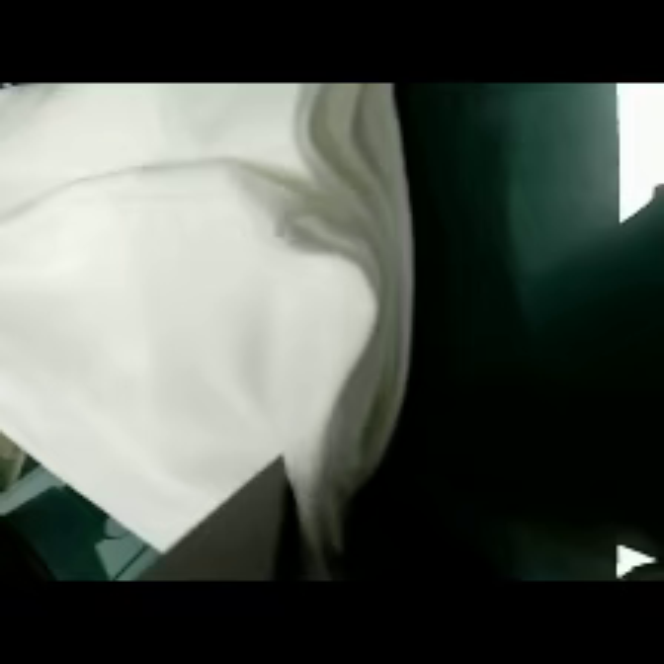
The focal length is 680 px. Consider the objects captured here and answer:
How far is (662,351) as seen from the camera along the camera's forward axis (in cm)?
7.4
